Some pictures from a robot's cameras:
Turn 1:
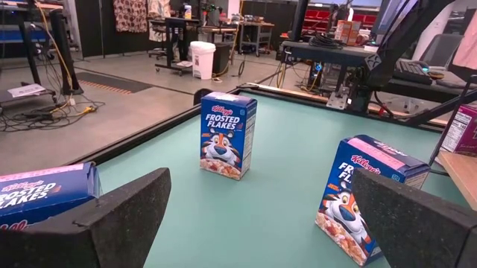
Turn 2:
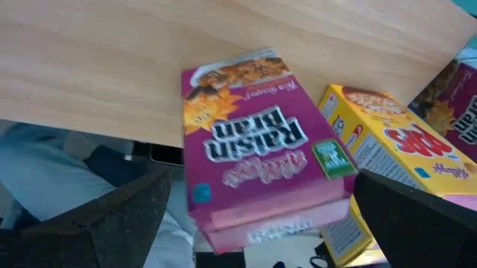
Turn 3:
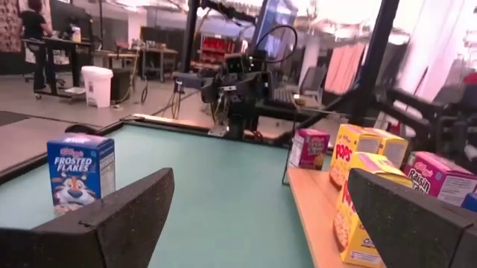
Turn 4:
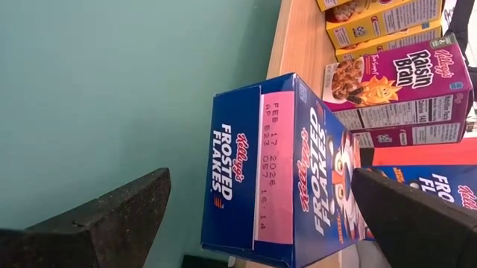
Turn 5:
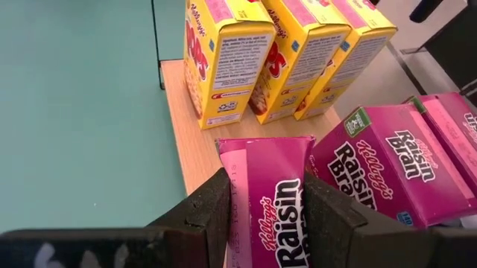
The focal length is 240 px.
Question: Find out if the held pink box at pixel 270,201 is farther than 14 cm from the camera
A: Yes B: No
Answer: B

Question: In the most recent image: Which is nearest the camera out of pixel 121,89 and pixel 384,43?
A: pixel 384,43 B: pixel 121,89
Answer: A

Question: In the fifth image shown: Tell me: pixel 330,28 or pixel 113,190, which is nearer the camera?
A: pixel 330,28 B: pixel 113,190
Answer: A

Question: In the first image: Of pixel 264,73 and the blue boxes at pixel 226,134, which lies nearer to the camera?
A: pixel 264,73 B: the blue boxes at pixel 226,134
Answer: B

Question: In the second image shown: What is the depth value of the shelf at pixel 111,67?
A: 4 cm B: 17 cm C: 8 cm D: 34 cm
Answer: B

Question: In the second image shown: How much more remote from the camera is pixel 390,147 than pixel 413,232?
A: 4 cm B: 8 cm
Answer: B

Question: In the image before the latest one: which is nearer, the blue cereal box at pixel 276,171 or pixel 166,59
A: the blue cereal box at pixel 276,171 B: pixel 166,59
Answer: A

